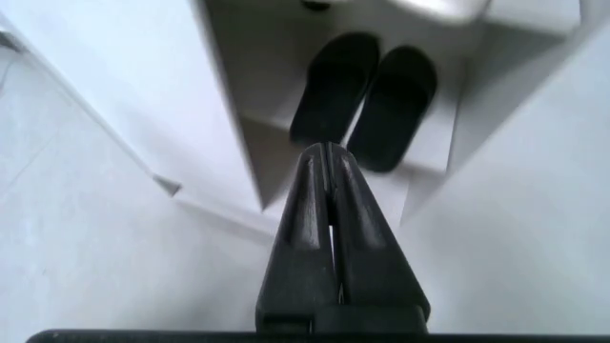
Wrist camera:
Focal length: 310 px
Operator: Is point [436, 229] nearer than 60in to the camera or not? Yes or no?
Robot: yes
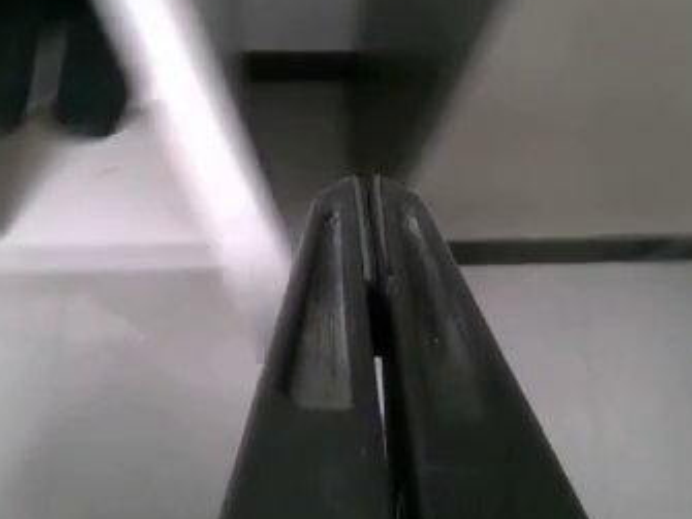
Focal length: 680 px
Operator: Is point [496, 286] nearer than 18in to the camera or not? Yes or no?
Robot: no
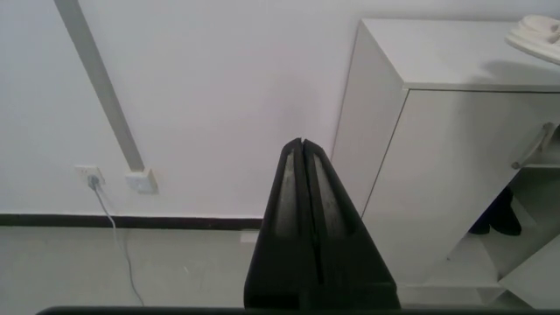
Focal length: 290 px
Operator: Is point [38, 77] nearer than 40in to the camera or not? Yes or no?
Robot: yes
